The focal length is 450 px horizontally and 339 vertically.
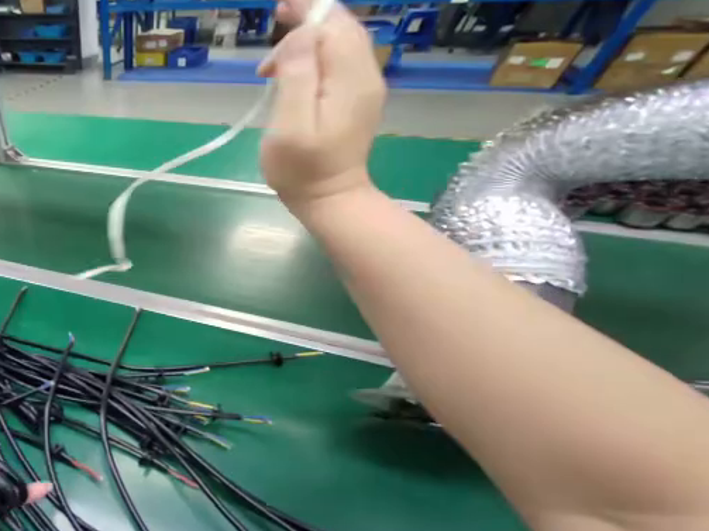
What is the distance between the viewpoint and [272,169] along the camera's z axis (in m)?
0.259

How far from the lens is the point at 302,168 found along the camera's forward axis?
0.263 metres

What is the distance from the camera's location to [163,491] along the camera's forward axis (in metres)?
0.356

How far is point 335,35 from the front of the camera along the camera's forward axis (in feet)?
0.808

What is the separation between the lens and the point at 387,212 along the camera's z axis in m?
0.279

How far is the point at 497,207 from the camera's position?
0.496 meters

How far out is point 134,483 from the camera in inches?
13.67

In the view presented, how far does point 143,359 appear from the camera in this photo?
0.585 m
